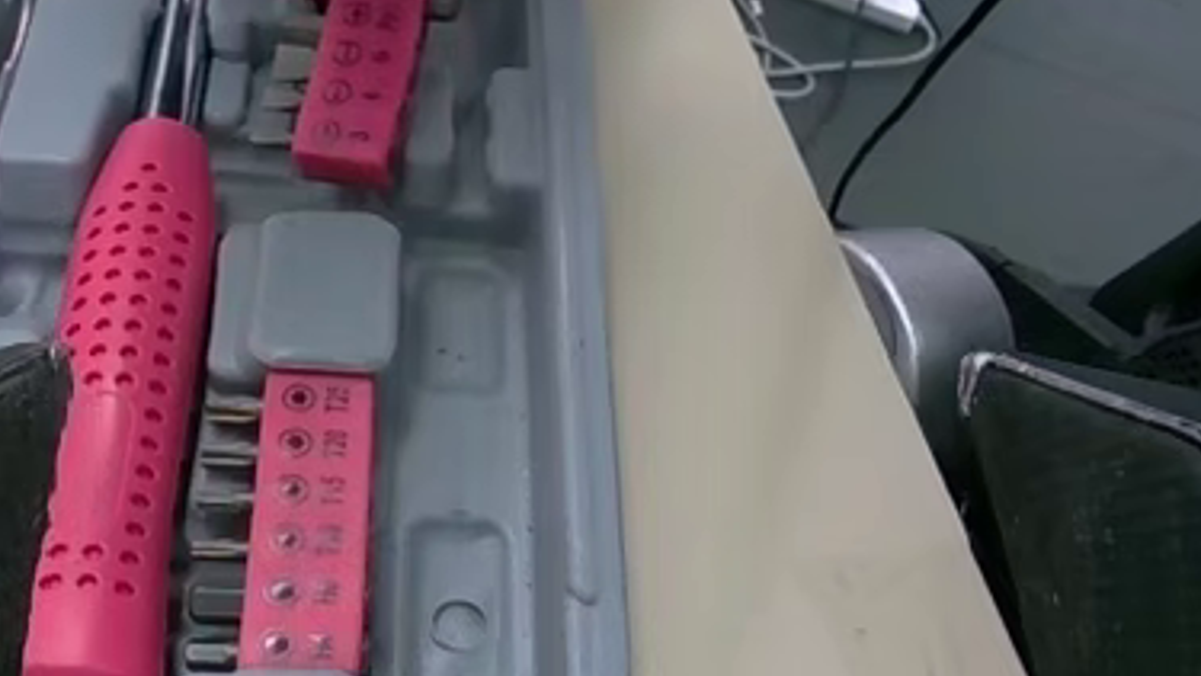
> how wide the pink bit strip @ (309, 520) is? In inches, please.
0.7
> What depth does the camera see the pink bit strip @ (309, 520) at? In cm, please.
17.7
